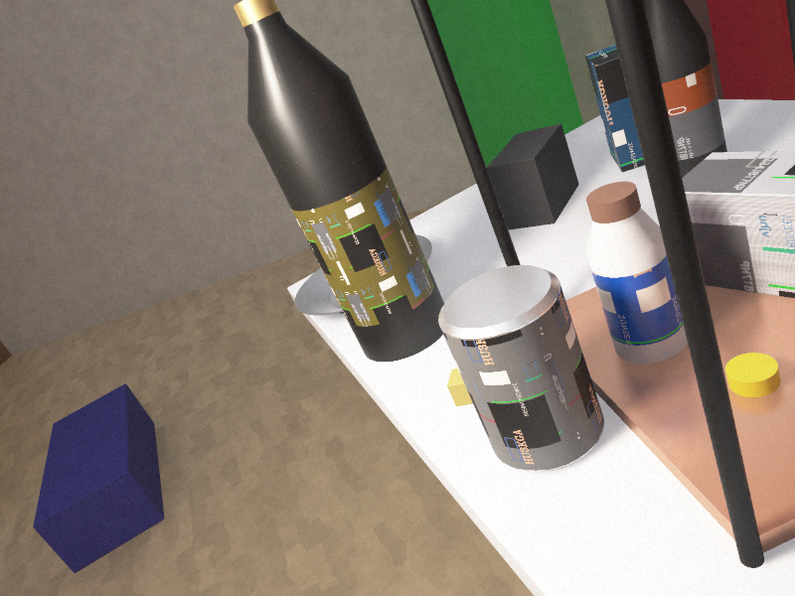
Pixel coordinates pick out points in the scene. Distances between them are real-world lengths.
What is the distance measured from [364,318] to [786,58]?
2.571 metres

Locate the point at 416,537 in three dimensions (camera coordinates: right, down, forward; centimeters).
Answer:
(4.5, 55.5, 152.9)

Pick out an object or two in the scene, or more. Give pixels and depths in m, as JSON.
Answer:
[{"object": "cap", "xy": [752, 374], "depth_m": 0.374}, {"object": "bottle", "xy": [633, 276], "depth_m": 0.404}]

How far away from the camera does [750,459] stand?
13.41 inches

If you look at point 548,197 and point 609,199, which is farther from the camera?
point 548,197

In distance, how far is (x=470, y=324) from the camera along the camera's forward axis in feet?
1.209

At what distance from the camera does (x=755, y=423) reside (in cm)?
35.9

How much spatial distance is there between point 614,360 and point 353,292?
22.0 cm

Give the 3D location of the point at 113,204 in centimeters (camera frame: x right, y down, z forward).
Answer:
(-153.2, -50.7, 356.9)

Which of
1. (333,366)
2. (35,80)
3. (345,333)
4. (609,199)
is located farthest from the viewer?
(35,80)

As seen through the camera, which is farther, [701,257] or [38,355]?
[38,355]

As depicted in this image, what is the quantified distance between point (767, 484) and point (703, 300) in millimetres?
141

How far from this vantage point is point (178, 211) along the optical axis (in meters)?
3.562

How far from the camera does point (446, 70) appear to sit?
447mm

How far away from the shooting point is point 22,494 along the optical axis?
97.36 inches

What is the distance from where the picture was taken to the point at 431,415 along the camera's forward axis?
0.498m

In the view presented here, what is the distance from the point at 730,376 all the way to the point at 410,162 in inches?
120.37

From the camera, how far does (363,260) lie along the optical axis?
0.542 meters
